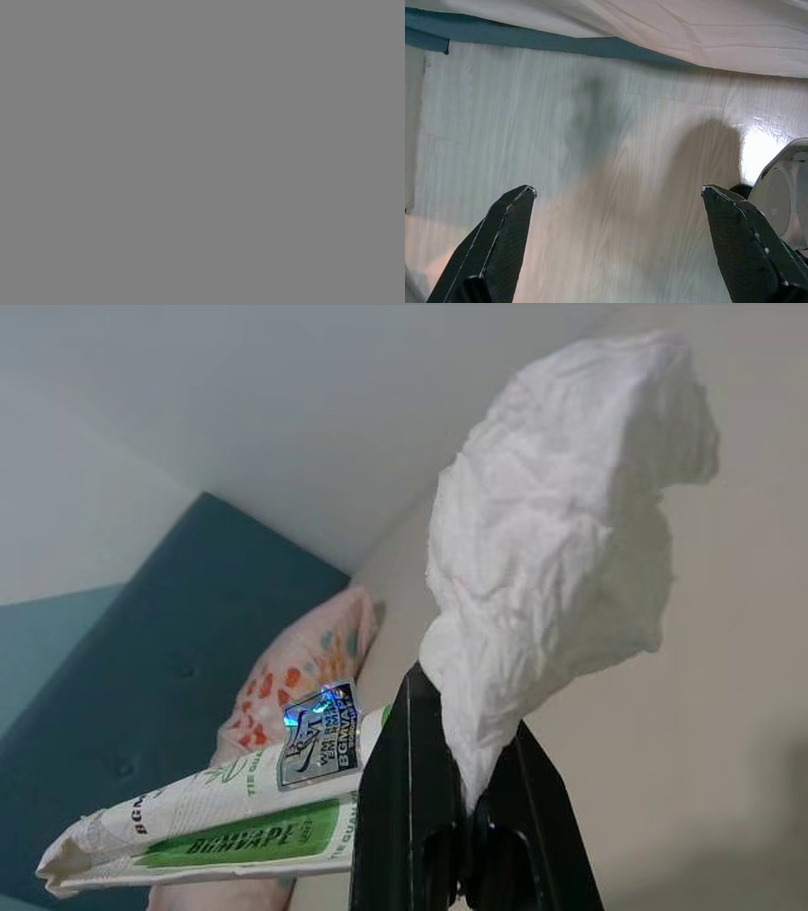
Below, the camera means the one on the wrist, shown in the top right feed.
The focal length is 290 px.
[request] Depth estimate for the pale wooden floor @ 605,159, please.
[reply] 63.0 centimetres.
